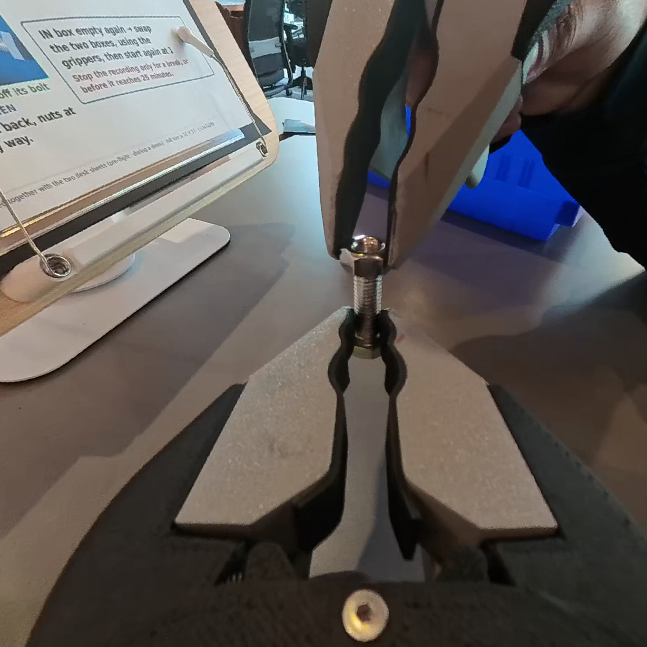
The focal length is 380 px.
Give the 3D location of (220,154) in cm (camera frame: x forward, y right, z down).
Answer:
(30.7, -7.4, -12.4)

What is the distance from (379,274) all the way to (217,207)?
14.87 inches

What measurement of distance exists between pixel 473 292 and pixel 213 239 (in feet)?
0.832

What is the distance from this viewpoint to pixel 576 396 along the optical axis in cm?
23.7

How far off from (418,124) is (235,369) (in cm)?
20.0

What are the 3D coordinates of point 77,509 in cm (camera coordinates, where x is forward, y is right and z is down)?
(20.1, -12.0, 9.3)

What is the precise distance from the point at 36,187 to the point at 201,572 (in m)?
0.224

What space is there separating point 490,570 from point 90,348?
30.1 cm

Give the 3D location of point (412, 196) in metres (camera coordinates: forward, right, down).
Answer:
(0.115, 0.027, -0.038)

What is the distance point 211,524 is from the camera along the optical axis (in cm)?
6.5

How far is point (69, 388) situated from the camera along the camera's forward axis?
262 millimetres

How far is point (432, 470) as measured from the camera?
0.070 meters

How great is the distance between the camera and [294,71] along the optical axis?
12.648ft

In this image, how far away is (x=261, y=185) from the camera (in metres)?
0.508

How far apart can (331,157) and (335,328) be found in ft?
0.183

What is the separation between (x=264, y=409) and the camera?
89 mm

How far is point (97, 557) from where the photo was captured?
2.46 inches

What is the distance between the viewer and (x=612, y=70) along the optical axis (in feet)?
0.615
